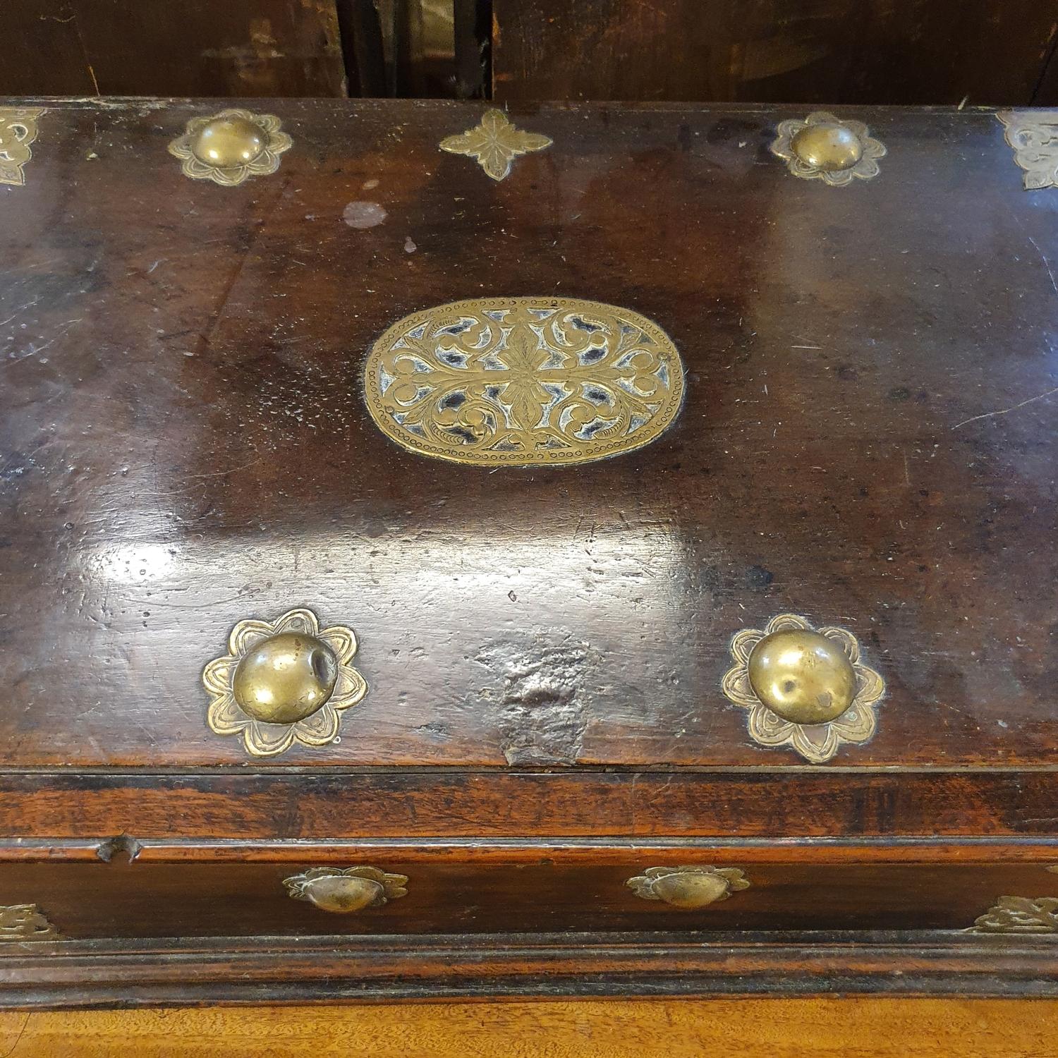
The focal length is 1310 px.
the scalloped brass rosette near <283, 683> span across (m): 0.058
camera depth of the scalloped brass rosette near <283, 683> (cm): 46.5
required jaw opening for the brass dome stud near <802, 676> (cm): 4.0
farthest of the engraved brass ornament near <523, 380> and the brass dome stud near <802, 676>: engraved brass ornament
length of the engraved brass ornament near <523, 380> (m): 0.131
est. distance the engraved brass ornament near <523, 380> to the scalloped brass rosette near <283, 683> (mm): 167
